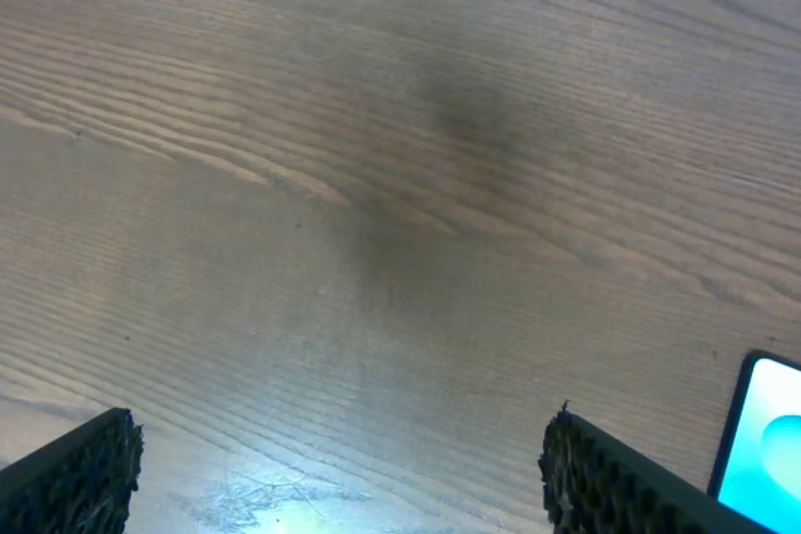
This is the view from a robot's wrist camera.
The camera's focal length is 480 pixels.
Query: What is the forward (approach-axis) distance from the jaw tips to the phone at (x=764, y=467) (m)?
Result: 0.135 metres
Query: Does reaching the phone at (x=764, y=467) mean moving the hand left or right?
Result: right
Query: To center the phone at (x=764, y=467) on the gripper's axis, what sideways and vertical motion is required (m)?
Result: 0.254 metres to the right, 0.163 metres down
